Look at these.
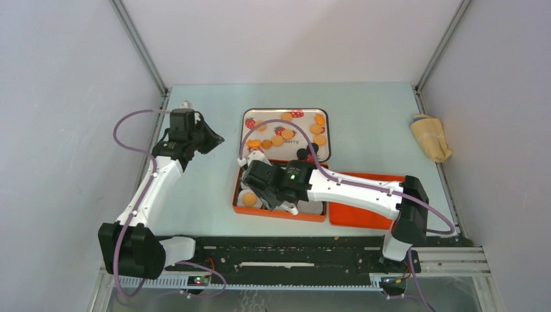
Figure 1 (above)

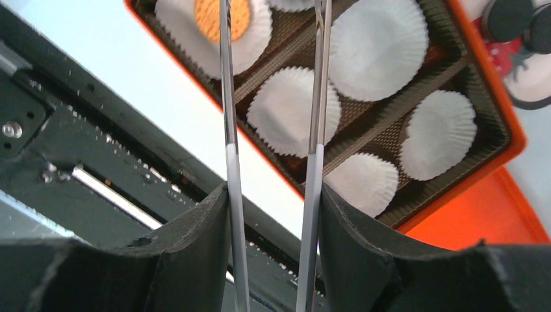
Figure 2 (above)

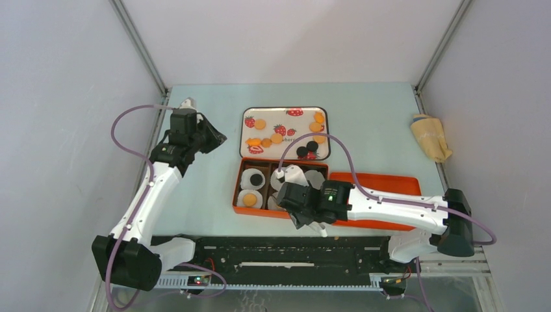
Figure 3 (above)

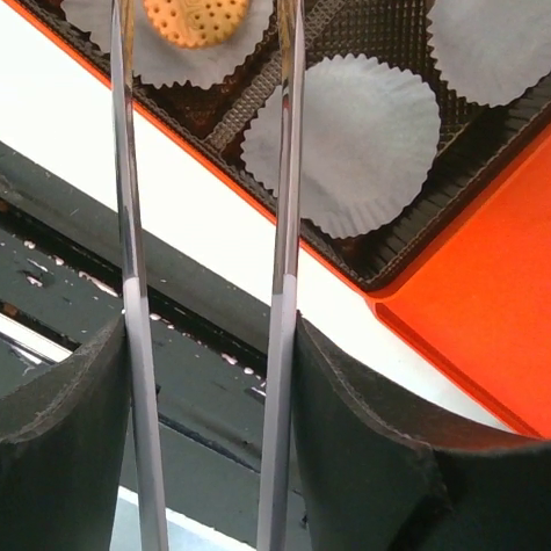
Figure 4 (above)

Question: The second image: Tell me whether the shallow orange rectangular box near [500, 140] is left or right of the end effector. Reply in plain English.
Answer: Right, as far as I can tell.

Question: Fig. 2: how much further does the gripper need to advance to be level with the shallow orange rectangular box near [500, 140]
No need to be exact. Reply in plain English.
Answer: Around 11 cm to go.

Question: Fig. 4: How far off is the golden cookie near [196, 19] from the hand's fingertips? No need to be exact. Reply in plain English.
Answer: It measures 15 cm.

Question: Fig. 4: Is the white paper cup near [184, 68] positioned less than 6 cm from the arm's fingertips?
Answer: no

